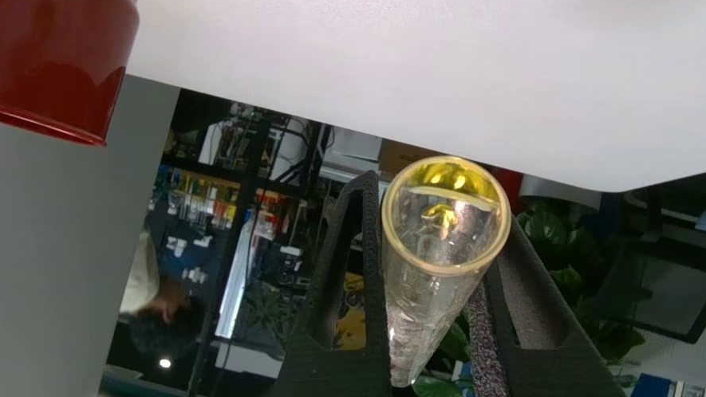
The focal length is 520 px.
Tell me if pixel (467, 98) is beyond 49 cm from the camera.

No

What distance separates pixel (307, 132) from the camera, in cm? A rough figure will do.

About 268 cm.

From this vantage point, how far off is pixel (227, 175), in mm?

It's 2067 mm away.

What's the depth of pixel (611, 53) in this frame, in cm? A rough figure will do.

Pixel (611, 53) sits about 21 cm away.

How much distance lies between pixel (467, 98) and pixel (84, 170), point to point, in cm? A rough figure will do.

That's roughly 58 cm.

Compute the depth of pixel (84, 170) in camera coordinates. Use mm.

Looks like 712 mm.

